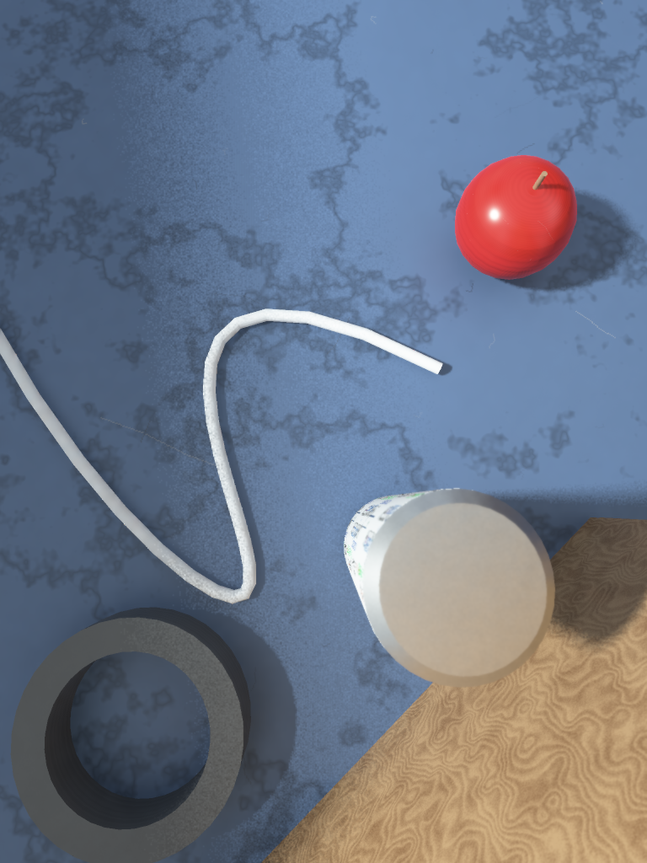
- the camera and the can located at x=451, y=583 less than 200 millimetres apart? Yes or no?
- yes
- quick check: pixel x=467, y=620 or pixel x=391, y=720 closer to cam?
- pixel x=467, y=620
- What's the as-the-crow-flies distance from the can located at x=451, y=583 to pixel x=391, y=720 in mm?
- 160 millimetres
